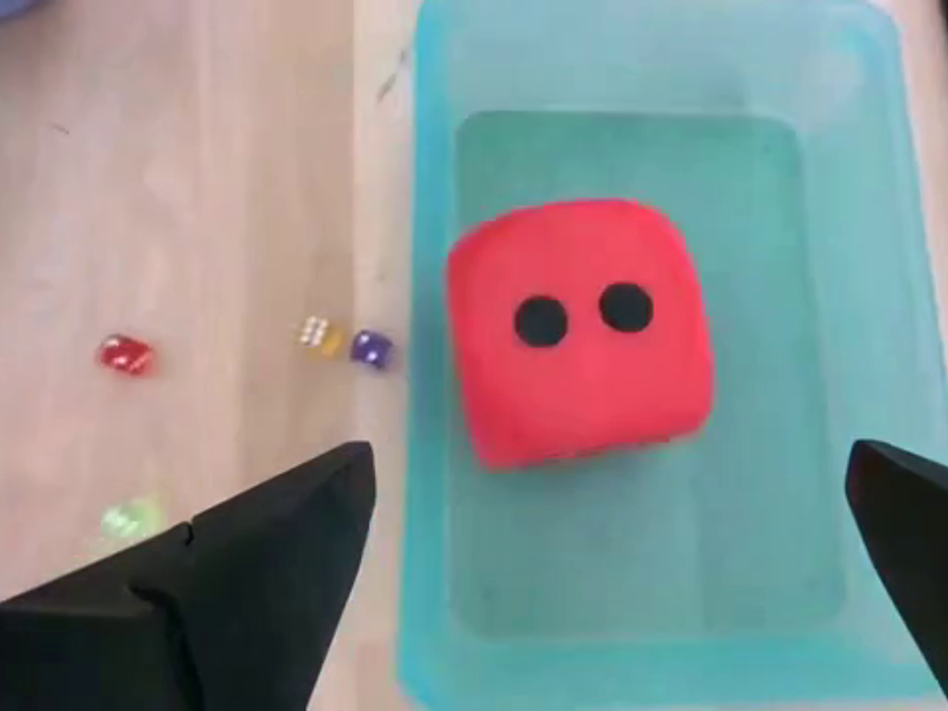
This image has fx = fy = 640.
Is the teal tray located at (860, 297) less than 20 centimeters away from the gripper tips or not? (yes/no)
No.
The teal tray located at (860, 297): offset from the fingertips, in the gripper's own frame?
13.6 centimeters right, 2.1 centimeters down, 19.3 centimeters forward.
